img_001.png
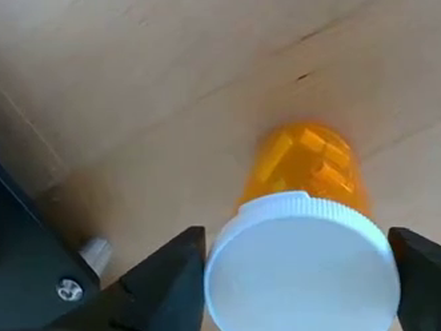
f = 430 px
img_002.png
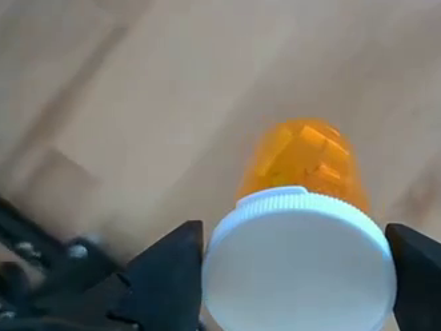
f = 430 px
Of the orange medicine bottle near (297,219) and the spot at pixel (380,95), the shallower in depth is the orange medicine bottle near (297,219).
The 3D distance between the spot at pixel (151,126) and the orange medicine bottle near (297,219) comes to 25.8 cm.
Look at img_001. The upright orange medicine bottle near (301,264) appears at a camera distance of 9.3 cm.
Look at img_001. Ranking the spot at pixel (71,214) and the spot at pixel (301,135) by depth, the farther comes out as the spot at pixel (71,214).
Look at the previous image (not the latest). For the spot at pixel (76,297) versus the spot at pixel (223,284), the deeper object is the spot at pixel (76,297).
